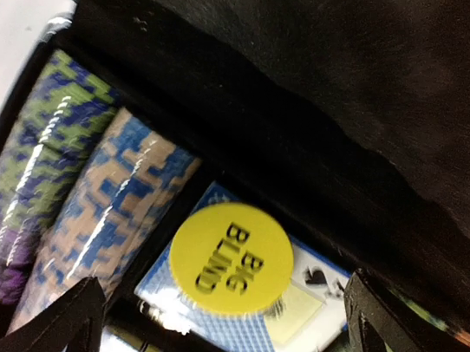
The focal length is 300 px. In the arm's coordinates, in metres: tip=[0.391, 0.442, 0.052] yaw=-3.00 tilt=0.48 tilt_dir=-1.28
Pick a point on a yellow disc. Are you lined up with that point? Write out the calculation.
Yellow disc: pixel (230, 250)
Where the gripper would land: (226, 276)
Gap right in the image ≈ 0.002 m
Gap up in the image ≈ 0.011 m
Image right, in the arm's axes = (cos(yaw), sin(yaw)) = (cos(-3.00), sin(-3.00)) = (-0.990, -0.141)
Image up, in the arm's axes = (-sin(yaw), cos(yaw)) = (0.141, -0.990)
Move = gap right × image right + gap up × image up = 0.002 × (-0.990, -0.141) + 0.011 × (0.141, -0.990) = (0.000, -0.011) m
New position = tip + move = (0.391, 0.442) + (0.000, -0.011) = (0.391, 0.431) m
Distance to move = √(0.000² + (-0.011)²) = 0.011 m
Lined up (within 0.02 m)? 0.011 < 0.02, so yes
